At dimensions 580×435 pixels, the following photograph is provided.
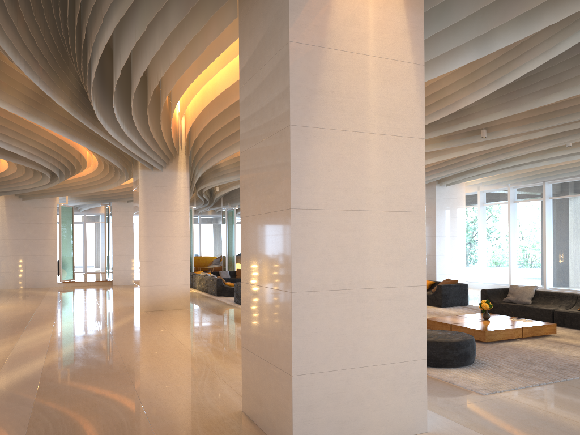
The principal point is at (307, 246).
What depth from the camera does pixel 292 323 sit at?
375cm

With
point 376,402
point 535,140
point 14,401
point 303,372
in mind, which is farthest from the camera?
point 535,140

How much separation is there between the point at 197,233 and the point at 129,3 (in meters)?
26.9

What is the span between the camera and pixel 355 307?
13.1 ft

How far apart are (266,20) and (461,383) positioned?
432 cm

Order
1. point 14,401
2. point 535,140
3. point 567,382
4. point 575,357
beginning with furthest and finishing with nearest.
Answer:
1. point 535,140
2. point 575,357
3. point 567,382
4. point 14,401

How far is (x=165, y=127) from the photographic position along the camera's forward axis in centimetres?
1063

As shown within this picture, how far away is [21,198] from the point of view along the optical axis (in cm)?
1999

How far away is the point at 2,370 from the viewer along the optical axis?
6564mm

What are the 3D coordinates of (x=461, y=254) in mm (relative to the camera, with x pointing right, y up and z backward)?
(5163, -252, -16784)

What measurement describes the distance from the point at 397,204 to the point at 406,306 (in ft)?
2.80

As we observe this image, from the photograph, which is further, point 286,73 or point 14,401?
point 14,401

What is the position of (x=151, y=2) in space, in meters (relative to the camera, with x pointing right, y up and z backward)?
(-1.36, 2.13, -4.39)

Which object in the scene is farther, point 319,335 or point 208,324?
point 208,324

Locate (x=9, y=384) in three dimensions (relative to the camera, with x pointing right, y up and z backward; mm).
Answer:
(-3497, -1620, -5905)

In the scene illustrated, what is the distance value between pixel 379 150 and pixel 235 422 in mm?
2717

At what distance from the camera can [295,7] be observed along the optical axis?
377cm

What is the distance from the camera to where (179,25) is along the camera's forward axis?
5588 millimetres

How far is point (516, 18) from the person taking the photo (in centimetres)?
471

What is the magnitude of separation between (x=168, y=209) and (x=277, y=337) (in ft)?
31.1

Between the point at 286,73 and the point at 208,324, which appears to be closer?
the point at 286,73

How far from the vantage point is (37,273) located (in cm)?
2021

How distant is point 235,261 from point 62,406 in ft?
61.3
